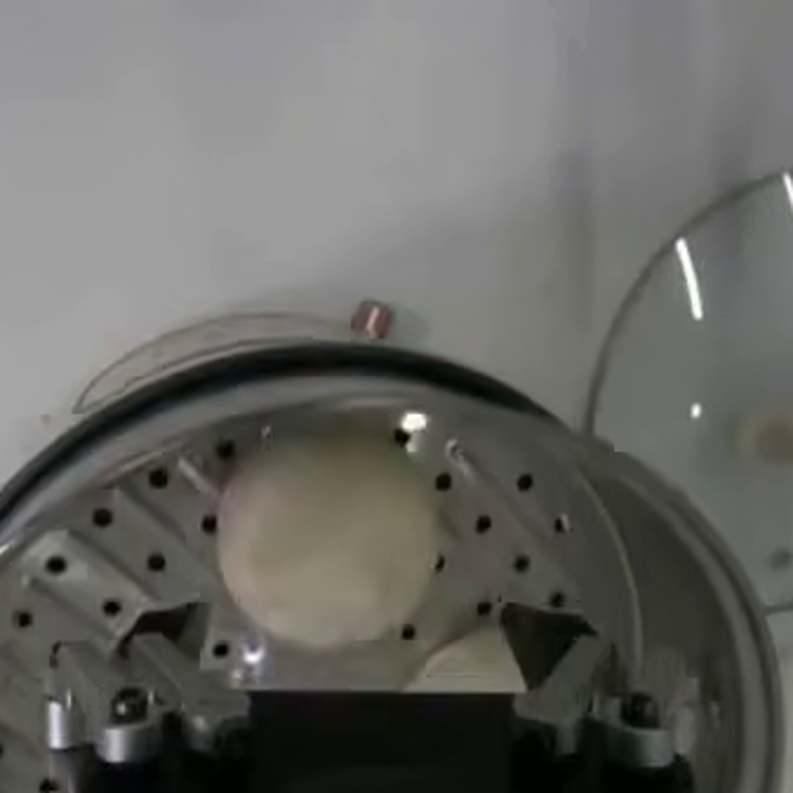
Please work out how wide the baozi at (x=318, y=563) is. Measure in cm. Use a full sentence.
For the baozi at (x=318, y=563), the width is 7.2 centimeters.

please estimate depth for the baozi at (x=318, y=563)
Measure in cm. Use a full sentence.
Along the camera's viewing axis, the baozi at (x=318, y=563) is 24.1 centimeters out.

